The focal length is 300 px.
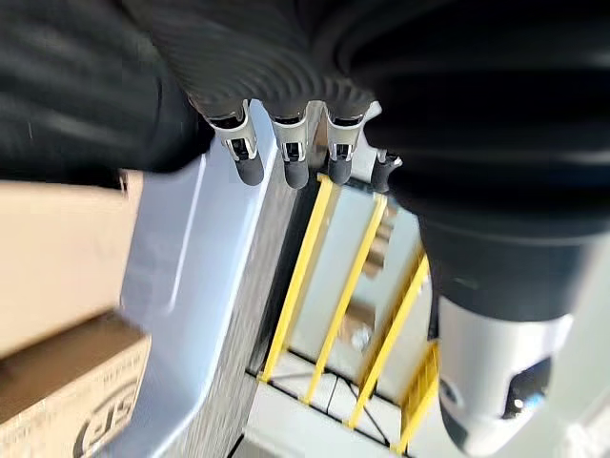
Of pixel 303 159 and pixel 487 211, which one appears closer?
pixel 487 211

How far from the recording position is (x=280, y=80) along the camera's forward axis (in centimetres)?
8.2

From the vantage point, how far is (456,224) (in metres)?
0.06

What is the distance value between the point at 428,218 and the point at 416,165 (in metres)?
0.01

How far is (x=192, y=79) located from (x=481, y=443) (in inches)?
4.85

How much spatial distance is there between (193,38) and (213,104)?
0.03m

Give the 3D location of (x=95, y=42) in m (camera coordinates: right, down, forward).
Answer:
(-0.148, -0.140, 0.203)

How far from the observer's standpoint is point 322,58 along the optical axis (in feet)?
0.22

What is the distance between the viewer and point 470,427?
2.75 inches

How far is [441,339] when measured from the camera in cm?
7.1

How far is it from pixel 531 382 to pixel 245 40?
97 millimetres

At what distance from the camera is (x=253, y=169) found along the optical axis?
16.7cm

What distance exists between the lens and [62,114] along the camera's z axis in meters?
0.20

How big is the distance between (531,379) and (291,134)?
0.444 feet

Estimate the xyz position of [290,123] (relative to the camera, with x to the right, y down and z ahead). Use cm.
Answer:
(-1.0, -5.9, 14.3)

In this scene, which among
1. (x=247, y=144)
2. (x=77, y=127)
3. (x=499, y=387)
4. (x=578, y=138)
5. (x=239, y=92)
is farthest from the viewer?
(x=77, y=127)

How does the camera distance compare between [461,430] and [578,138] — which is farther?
[461,430]

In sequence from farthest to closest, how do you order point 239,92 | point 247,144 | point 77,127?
point 77,127
point 247,144
point 239,92

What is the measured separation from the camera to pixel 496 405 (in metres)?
0.06

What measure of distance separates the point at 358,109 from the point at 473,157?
0.261 ft

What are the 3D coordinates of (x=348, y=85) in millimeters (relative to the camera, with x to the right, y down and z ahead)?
(10, -44, 82)

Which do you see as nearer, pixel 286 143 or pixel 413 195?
pixel 413 195

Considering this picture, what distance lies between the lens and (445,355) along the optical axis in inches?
2.75
